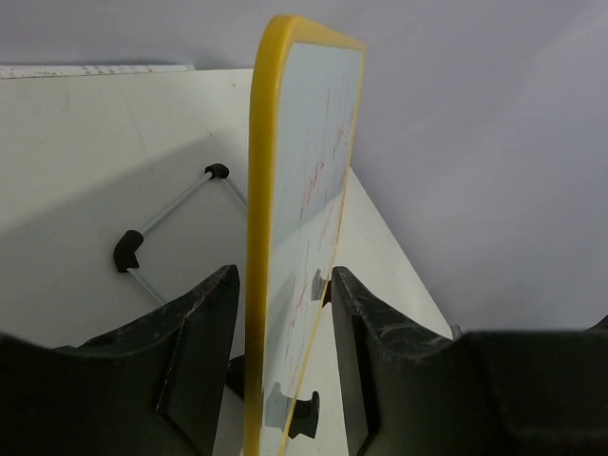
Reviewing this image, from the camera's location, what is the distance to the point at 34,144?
193mm

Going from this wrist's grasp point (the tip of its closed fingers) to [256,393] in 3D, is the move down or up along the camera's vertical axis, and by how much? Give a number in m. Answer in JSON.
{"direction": "down", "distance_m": 0.036}

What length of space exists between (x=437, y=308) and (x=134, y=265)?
0.813 meters

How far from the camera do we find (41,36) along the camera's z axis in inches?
8.67

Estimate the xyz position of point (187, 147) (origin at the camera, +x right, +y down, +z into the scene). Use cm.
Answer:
(-9.1, -7.0, 31.0)

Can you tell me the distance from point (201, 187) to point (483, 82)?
0.658m

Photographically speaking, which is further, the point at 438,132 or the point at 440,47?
the point at 438,132

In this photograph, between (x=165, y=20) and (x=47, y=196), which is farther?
(x=165, y=20)

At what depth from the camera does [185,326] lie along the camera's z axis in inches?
3.46

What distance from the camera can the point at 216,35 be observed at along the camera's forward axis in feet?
1.247

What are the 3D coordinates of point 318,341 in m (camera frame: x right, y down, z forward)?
(0.020, 0.102, 0.346)

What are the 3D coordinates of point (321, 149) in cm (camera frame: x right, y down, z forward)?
(1.1, -3.7, 16.6)

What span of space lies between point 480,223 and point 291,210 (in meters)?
0.828

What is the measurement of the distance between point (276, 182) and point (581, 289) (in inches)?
39.84

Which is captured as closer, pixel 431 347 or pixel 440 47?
pixel 431 347

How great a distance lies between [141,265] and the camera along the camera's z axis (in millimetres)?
214

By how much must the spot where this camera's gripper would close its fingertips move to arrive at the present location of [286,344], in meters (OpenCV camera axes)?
(0.001, 0.031, 0.008)

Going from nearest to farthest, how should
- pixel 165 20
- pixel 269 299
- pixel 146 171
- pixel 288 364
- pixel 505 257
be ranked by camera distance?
pixel 269 299 → pixel 288 364 → pixel 146 171 → pixel 165 20 → pixel 505 257

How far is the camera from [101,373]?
5.1cm

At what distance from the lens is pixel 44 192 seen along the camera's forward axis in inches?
7.30

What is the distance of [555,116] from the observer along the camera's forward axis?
0.719 metres

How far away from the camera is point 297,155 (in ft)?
0.373

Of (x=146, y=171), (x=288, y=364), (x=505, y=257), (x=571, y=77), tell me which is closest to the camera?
(x=288, y=364)

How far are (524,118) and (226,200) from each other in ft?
2.243

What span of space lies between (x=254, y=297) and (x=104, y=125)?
20.0 centimetres

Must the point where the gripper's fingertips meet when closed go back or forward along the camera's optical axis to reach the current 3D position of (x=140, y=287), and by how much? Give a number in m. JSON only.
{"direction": "forward", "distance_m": 0.058}

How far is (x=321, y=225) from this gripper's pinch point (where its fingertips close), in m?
0.074
